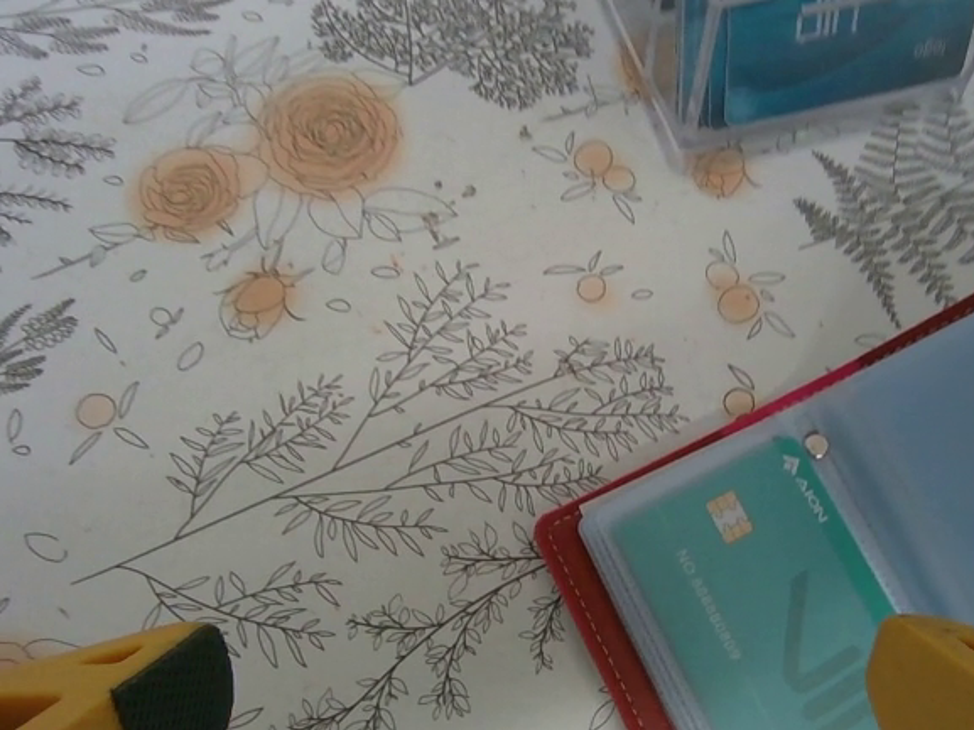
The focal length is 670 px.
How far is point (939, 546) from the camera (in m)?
0.17
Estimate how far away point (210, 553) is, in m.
0.16
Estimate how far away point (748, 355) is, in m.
0.19
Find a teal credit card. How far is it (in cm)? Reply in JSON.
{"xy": [763, 595], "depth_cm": 15.9}
